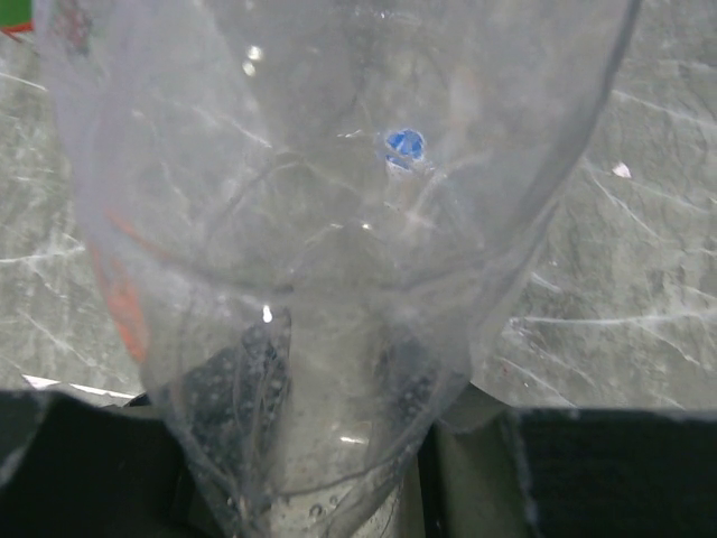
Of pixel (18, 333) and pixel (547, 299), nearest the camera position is pixel (547, 299).
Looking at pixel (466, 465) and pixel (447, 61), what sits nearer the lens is pixel (466, 465).
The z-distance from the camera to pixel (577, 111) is 26.5 centimetres.
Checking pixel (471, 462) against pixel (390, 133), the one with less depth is pixel (471, 462).
